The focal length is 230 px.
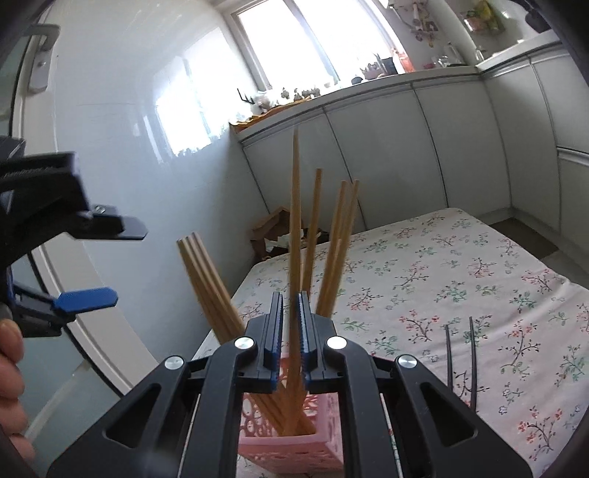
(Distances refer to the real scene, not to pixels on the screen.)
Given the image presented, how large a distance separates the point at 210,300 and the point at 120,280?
31.6 centimetres

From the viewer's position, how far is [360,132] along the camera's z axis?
2.630ft

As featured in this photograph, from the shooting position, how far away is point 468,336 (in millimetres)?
179

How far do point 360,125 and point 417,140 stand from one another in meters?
0.246

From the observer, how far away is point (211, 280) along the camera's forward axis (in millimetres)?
170

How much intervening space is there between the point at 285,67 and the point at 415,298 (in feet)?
5.683

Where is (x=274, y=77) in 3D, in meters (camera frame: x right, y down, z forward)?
(-0.123, -1.237, 1.357)

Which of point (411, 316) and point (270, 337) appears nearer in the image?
point (270, 337)

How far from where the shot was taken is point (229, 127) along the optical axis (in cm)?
88.7

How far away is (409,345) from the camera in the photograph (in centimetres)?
21.5

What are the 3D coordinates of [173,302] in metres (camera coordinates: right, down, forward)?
(-0.264, 0.134, 0.453)

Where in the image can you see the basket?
(295,445)

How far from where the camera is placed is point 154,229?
0.452m

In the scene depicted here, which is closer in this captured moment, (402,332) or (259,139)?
(402,332)

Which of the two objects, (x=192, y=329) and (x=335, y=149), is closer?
(x=192, y=329)

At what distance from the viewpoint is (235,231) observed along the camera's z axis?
762mm

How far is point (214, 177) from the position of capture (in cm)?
71.6

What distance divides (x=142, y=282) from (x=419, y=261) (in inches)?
20.93
